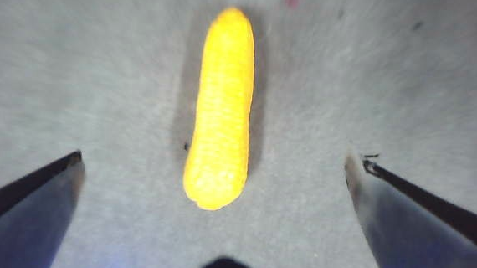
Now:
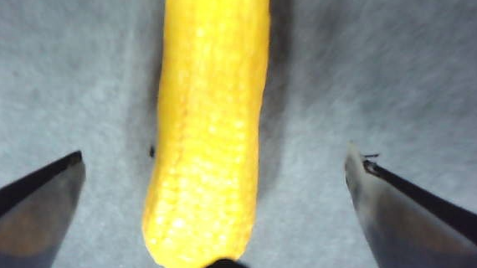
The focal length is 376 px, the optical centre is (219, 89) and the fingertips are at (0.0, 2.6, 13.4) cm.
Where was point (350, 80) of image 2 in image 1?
[298, 102]
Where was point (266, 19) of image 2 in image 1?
[252, 67]
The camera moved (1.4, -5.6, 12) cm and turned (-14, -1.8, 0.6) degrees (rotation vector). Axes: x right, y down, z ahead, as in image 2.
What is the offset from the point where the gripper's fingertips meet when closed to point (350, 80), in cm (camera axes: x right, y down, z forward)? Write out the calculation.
Match in image 1: (298, 102)
Lens distortion: small
With the camera's turn undone = (298, 102) rotated by (14, 1.8, -0.6) degrees = (312, 8)
Disparity in y = 8 - 80 = -72 px
Pixels from centre = 8 - 89 = -81 px
Depth = (focal length * move down - pixels from centre * move ahead) / disparity = (376 * (-5.6) - (-81) * 12) / (-72) = (-2105.6 - (-972)) / (-72) = -1133.6 / (-72) = 15.7 cm
Right of the camera = (x - centre x) * depth / focal length = (350 - 219) * 15.7 / 376 = 5.5 cm
Down from the camera = (y - centre y) * depth / focal length = (80 - 89) * 15.7 / 376 = -0.4 cm
From the fingertips = (right, down, depth) - fingertips = (5.5, -0.4, 15.7) - (0.0, 2.6, 13.4) = (5.5, -3.0, 2.3) cm
Between the fingers? no
